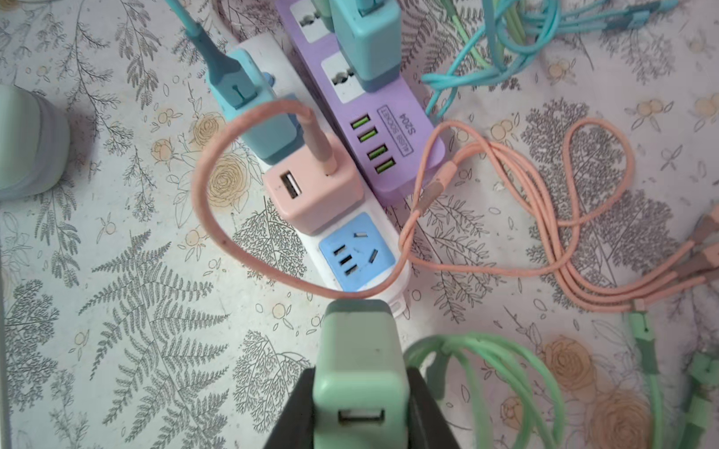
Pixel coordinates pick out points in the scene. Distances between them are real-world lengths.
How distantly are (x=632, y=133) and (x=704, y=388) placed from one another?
0.145 metres

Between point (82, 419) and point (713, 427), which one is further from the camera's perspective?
point (82, 419)

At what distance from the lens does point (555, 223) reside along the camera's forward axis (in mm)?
181

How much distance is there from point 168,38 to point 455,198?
0.873 feet

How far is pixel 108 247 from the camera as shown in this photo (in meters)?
0.222

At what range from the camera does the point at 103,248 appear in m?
0.222

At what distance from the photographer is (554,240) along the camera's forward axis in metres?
0.183

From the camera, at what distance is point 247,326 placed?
0.201 metres

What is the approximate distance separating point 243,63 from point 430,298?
165mm

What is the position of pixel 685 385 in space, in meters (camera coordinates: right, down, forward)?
(0.184, 0.085, 0.169)

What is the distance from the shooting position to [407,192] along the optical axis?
0.617 ft

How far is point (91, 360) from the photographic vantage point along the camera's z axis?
208mm

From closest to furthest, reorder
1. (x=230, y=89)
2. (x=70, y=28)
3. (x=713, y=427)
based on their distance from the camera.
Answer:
(x=230, y=89) → (x=713, y=427) → (x=70, y=28)

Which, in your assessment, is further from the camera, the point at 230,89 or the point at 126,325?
the point at 126,325

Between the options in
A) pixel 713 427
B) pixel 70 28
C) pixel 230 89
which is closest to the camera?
pixel 230 89

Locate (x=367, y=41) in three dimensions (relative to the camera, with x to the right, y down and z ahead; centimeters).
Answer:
(0.4, -8.7, 14.9)

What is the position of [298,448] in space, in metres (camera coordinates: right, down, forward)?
(-0.013, 0.044, 0.064)

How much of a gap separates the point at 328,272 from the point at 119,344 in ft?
0.522

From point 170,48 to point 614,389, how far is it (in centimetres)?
38.8

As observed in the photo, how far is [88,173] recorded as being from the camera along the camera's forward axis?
23.5 centimetres

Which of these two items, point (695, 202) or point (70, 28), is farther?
point (70, 28)

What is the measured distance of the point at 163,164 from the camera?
229 millimetres

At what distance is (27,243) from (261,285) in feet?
0.625
